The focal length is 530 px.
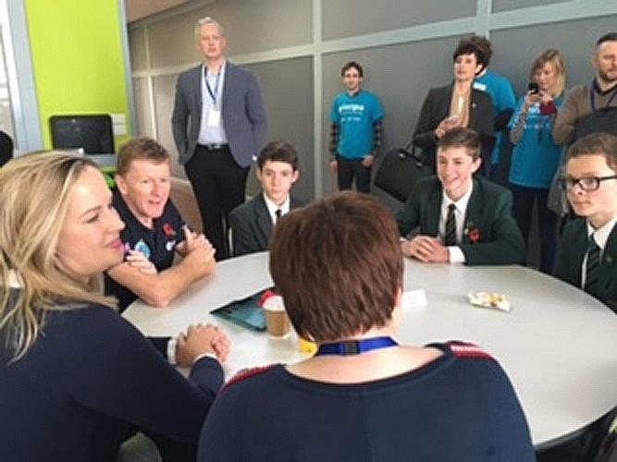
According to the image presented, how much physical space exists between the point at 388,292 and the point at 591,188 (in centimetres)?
135

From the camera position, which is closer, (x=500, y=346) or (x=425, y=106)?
(x=500, y=346)

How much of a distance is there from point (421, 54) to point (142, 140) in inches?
114

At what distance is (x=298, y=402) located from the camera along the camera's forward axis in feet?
2.15

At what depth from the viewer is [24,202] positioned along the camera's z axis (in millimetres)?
989

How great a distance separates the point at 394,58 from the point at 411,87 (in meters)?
0.32

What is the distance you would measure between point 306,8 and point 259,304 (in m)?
4.48

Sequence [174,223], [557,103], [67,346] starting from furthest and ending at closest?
[557,103] → [174,223] → [67,346]

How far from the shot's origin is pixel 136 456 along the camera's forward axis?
1.17 metres

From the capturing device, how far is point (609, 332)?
4.58 ft

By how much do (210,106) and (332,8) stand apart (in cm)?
223

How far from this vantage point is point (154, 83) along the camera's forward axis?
28.3 ft

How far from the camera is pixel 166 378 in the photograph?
1.01m

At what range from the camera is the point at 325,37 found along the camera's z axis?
520cm

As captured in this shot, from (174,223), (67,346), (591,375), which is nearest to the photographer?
(67,346)

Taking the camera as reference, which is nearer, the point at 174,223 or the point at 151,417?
the point at 151,417

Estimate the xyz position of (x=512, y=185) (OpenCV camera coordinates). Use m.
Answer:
(1.28, -0.29, 3.36)

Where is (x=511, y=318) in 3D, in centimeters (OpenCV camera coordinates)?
(57, 24, 149)

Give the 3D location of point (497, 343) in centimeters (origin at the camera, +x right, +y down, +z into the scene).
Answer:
(47, 28, 134)

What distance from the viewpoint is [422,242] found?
2.04 metres

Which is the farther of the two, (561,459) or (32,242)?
(561,459)

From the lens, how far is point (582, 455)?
1.19 metres

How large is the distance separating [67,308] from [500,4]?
3.58 meters
